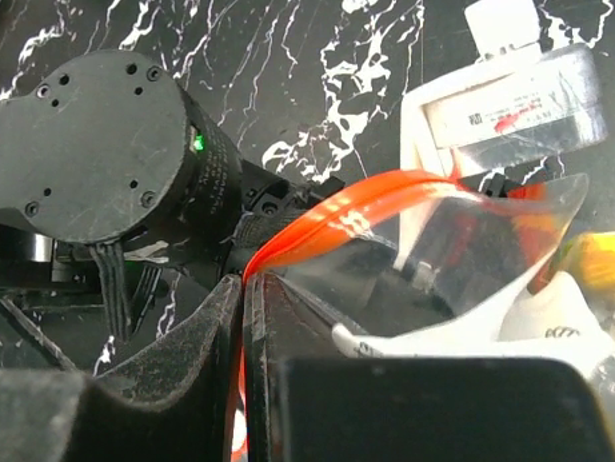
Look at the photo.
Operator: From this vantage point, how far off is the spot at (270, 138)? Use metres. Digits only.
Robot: 0.343
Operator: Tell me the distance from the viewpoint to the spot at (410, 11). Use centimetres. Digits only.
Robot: 31.4
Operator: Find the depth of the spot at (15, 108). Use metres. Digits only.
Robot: 0.146
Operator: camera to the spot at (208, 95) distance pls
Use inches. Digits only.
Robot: 14.7
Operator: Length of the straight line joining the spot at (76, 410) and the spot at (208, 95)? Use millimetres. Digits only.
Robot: 361
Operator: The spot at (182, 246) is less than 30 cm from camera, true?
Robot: Yes
